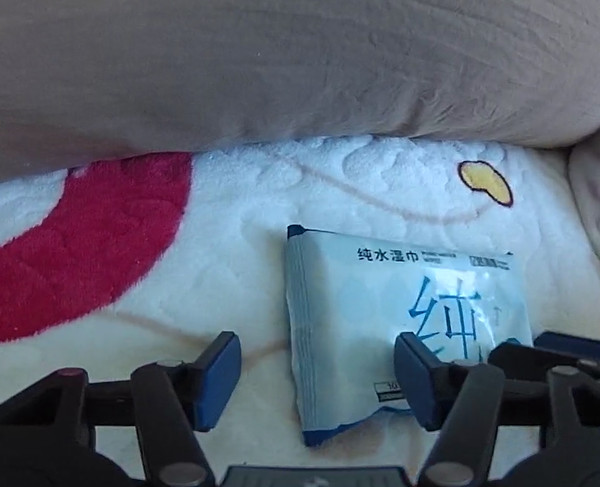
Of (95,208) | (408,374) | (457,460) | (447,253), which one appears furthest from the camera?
(447,253)

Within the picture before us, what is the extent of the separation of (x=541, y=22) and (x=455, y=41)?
4.8cm

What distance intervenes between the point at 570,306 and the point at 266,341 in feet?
0.59

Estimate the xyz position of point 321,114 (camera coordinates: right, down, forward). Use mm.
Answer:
(9, -53, 181)

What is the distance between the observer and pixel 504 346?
6.36 inches

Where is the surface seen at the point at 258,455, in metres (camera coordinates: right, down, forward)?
(-0.014, 0.071, 0.141)

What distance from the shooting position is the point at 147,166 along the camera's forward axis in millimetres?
182

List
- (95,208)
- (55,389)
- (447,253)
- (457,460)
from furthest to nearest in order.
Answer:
1. (447,253)
2. (95,208)
3. (55,389)
4. (457,460)

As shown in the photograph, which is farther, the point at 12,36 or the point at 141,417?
the point at 12,36

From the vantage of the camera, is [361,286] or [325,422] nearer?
[325,422]

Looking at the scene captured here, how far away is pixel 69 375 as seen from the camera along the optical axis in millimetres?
88

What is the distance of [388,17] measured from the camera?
14.4 centimetres

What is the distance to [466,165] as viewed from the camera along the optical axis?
0.25m

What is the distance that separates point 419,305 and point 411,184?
3.04 inches

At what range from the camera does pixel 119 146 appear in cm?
15.7

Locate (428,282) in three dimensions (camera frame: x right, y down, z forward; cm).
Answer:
(5.2, 1.6, 17.9)

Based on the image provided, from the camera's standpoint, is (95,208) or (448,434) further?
(95,208)

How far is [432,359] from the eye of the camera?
0.12 meters

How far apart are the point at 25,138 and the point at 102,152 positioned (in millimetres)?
32

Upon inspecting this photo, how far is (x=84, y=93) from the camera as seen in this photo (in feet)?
0.42

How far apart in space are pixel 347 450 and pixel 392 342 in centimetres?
4.3

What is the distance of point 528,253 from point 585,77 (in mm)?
106

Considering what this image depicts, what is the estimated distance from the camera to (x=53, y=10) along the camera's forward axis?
101 mm
